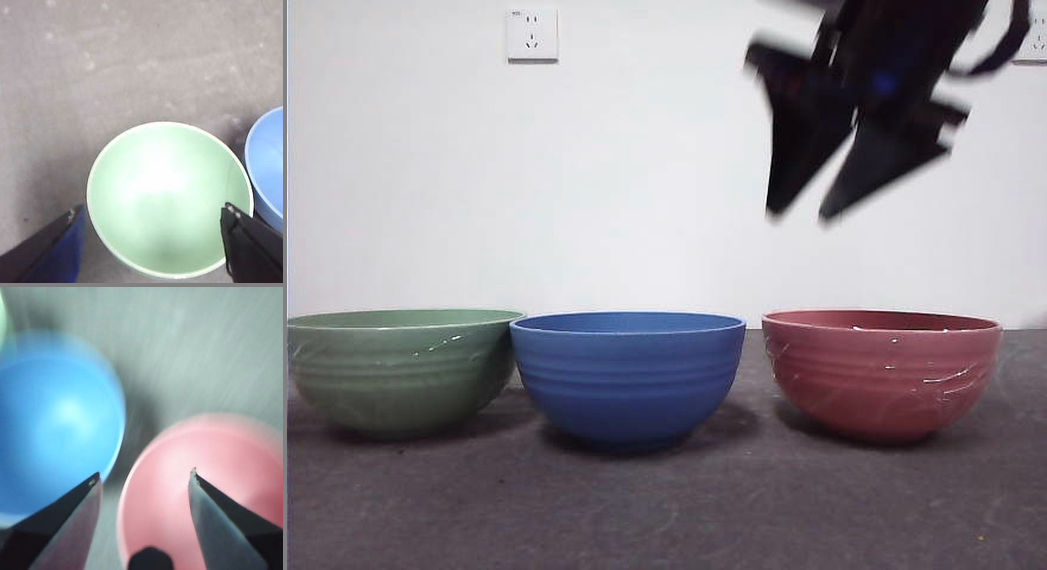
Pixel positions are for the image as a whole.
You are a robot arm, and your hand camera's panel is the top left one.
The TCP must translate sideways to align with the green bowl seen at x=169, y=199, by 0.7in right.
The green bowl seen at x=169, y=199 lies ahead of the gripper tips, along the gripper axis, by 9.4in.
